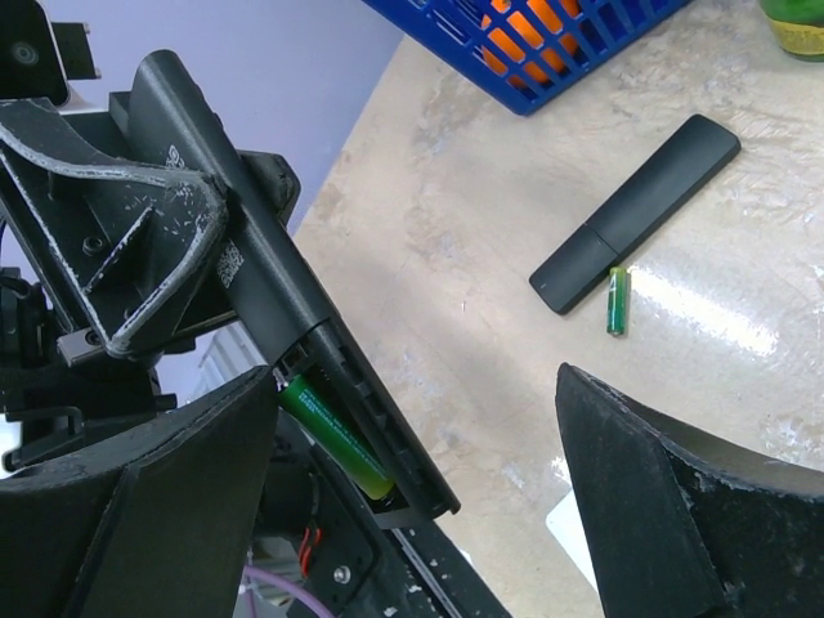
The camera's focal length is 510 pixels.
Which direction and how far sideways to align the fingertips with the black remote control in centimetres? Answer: 4.7 to the left
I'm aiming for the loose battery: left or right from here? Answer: right
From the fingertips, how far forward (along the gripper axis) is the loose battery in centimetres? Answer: 13.1
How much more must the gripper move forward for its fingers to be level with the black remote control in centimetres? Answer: 1.9
